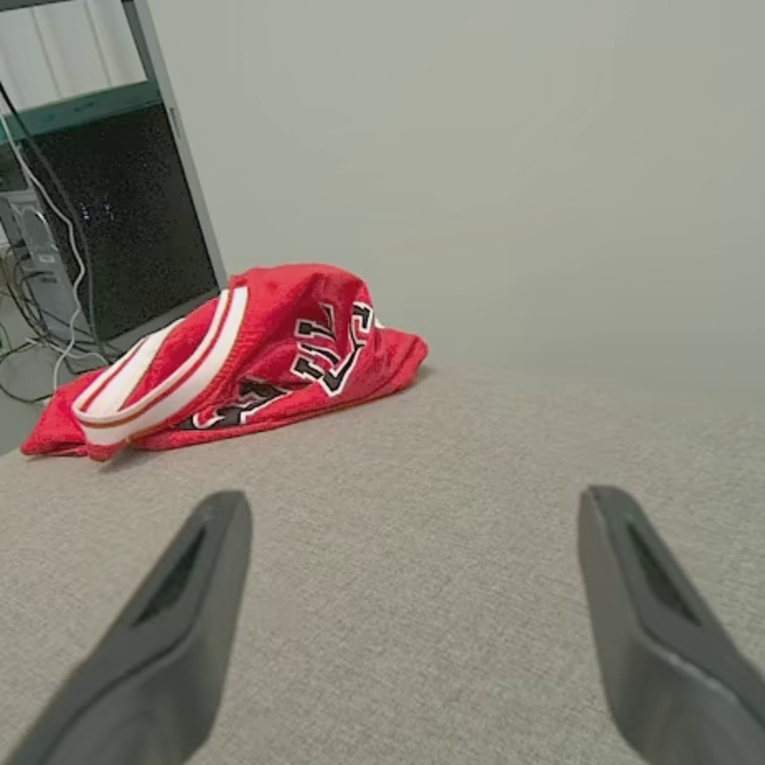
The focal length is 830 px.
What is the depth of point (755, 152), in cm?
60.7
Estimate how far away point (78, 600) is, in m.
0.34
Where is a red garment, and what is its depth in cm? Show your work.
Position in the image: (282, 353)
Opposite edges: (45, 411), (373, 316)
Span in pixels = sqrt((373 - 45)^2 + (411 - 316)^2) = 341 px
True span ≈ 21.4 cm
Distance from the camera = focal length * true span / span in pixels = 830 * 21.4 / 341 = 52.1 cm
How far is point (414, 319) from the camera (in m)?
0.91
